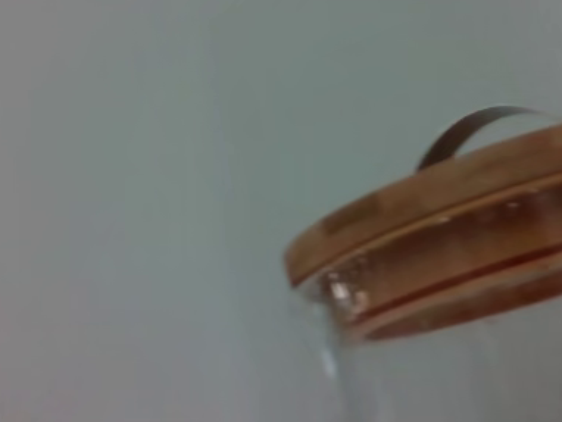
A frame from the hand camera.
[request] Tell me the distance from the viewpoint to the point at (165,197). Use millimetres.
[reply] 560 millimeters
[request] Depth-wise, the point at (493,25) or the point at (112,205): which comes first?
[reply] The point at (493,25)
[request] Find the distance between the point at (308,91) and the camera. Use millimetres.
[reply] 510 millimeters
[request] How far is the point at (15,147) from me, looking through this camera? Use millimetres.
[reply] 631 millimeters
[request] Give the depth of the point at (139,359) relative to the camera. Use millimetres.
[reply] 564 millimeters
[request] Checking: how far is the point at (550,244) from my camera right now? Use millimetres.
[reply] 236 millimeters
